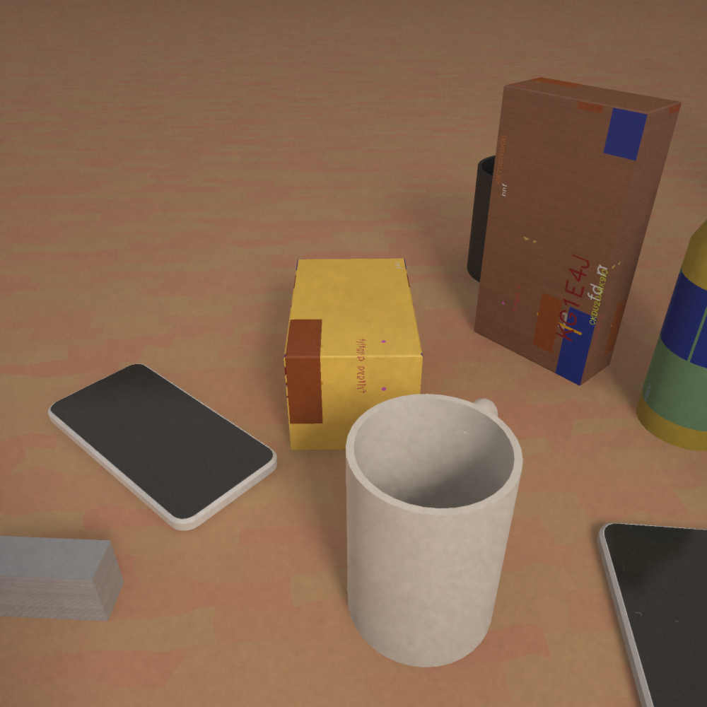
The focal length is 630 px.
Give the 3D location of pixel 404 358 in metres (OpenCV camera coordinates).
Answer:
(0.027, 0.003, 0.334)

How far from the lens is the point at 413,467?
0.931 feet

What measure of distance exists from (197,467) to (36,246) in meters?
0.379

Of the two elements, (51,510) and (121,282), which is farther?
(121,282)

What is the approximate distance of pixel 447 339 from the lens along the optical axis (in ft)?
1.540

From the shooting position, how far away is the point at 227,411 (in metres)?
0.400

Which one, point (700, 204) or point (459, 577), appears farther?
point (700, 204)

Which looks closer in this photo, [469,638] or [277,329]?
[469,638]

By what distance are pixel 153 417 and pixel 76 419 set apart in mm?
46

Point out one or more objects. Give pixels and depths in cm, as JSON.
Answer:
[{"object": "mug", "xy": [423, 552], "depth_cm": 22.1}, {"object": "box", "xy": [347, 346], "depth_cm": 34.1}]

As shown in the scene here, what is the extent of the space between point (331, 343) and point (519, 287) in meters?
0.155

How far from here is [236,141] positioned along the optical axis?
2.952 feet

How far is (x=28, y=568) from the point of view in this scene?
26.8 cm

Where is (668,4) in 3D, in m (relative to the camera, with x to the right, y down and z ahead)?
(1.208, -1.338, 2.419)

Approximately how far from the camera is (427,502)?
29.6cm

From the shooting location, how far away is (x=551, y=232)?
1.286ft

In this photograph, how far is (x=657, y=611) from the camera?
0.273 metres

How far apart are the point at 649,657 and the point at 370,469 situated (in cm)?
13.6
